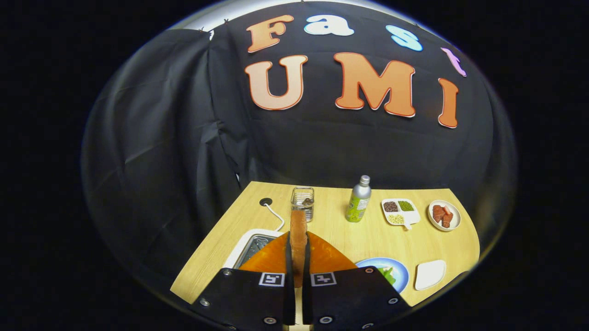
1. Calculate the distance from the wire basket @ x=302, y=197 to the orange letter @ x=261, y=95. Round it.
That's roughly 58 centimeters.
